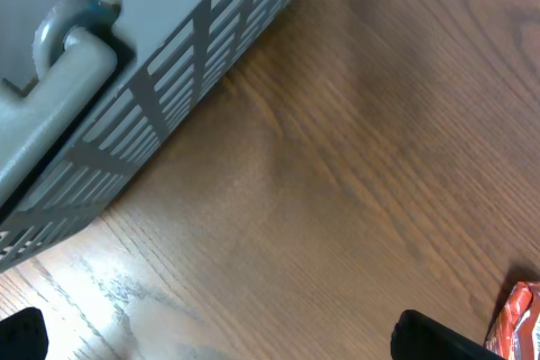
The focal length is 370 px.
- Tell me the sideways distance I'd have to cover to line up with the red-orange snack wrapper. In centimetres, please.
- 27.0 centimetres right
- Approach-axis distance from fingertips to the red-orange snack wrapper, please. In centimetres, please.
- 16.8 centimetres
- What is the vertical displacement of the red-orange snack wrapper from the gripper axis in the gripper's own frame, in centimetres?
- 18.3 centimetres down
